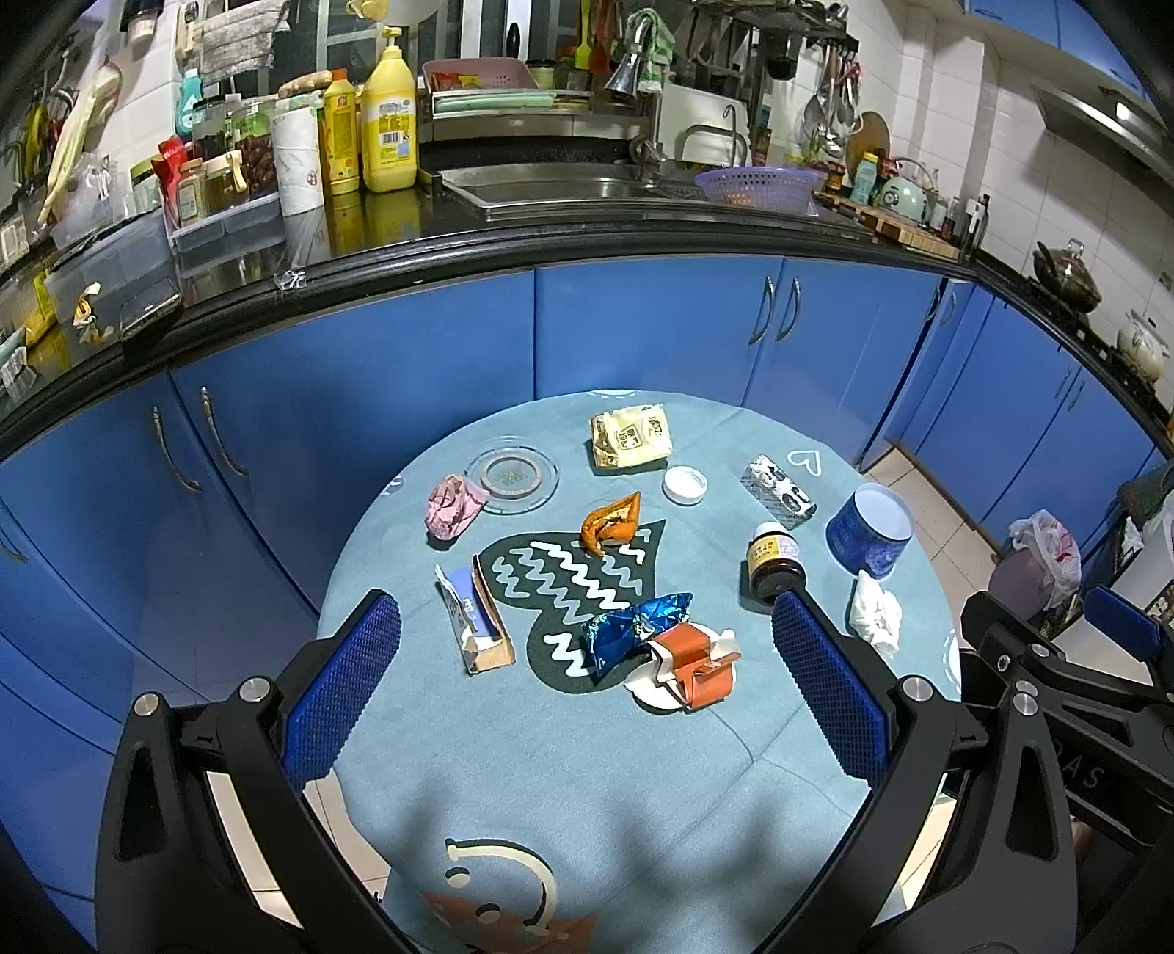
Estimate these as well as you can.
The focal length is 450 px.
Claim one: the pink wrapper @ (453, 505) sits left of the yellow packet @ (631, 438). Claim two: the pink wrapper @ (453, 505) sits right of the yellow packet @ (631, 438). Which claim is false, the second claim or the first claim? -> the second claim
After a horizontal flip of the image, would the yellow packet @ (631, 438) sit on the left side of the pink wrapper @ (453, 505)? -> yes
